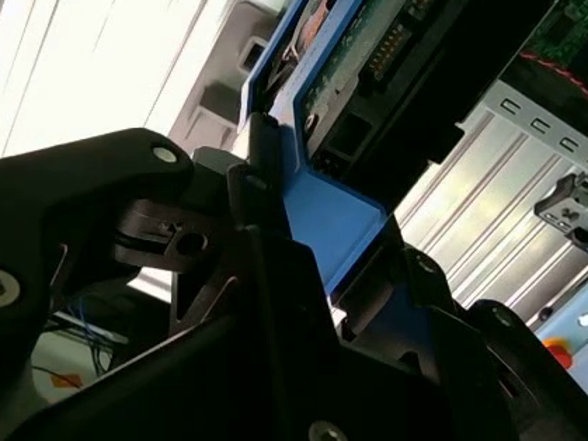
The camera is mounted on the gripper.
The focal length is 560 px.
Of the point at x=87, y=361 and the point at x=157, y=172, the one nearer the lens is the point at x=157, y=172.
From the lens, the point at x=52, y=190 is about 3.4 in away.
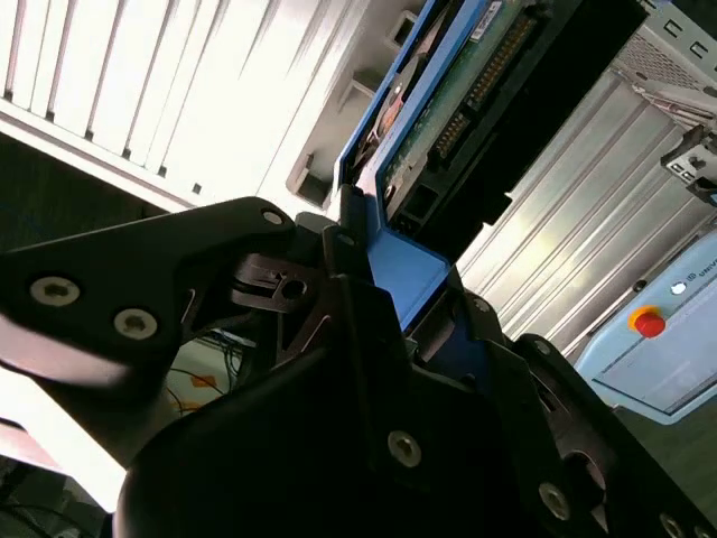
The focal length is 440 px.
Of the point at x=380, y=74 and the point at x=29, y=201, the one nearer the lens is the point at x=380, y=74.
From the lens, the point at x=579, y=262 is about 21.0 in away.
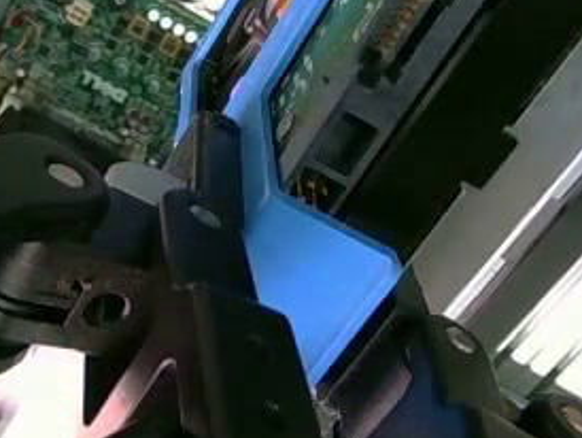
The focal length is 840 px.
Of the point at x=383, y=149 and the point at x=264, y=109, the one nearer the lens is the point at x=383, y=149.
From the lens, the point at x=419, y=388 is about 4.7 in away.
